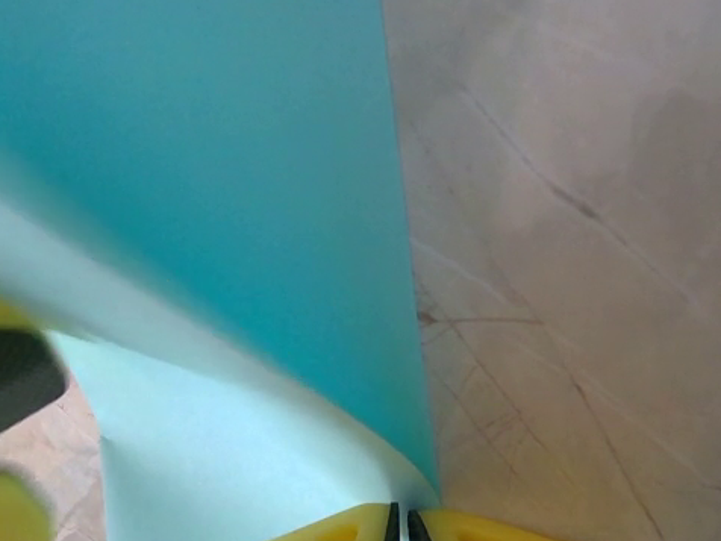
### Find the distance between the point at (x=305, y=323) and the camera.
Close to 3.3 in.

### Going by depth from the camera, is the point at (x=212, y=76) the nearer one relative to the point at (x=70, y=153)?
yes

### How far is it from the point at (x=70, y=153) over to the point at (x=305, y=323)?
Best guess: 2.0 in.

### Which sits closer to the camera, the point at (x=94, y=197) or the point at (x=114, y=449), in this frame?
It looks like the point at (x=94, y=197) is nearer.

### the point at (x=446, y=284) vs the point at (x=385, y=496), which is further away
The point at (x=385, y=496), it's more distant.

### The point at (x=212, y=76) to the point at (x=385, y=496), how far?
It comes to 2.5 in.

